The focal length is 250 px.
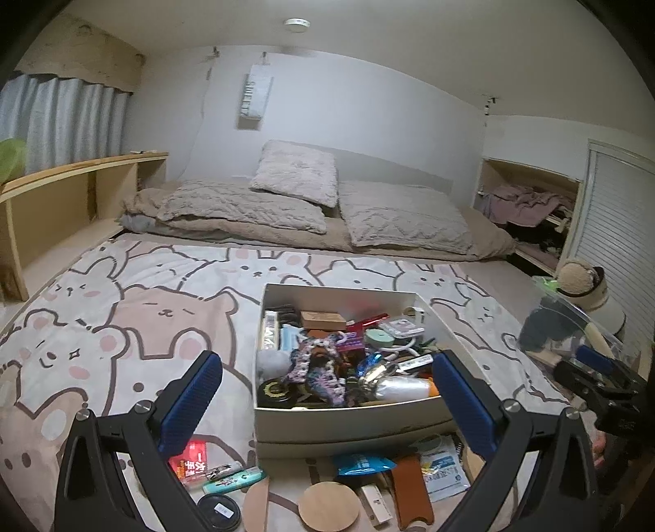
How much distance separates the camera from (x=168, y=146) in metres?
1.011

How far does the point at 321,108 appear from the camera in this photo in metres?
1.086

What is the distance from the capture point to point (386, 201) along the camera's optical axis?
3.590 feet

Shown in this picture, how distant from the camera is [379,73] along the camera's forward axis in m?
1.013

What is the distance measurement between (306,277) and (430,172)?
3.789 ft

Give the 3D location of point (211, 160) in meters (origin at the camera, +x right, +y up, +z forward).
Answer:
(-0.595, 0.628, 1.112)

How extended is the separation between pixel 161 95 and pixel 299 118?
0.794 m

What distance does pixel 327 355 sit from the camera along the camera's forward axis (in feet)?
0.972

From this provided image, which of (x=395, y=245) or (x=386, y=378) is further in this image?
(x=395, y=245)

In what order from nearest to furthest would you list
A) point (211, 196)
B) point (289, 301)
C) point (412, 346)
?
point (412, 346) < point (289, 301) < point (211, 196)

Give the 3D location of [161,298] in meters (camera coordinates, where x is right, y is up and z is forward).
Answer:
(-0.383, -0.042, 0.501)

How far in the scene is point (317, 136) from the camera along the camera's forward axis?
45.68 inches

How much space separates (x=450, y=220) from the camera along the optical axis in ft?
3.672

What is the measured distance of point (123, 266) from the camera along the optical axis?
0.556m

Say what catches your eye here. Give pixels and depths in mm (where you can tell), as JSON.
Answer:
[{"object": "brown leather case", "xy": [409, 489], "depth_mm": 212}, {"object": "red packet", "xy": [193, 458], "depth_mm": 220}, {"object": "round wooden coaster", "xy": [330, 506]}, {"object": "white box", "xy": [352, 424], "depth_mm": 238}, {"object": "wooden shelf", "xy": [62, 205]}, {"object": "teal tube", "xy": [233, 479], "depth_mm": 210}]

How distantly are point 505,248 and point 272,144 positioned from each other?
1.362 metres

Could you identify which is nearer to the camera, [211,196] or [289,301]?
[289,301]

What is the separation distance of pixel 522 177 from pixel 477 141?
0.414m
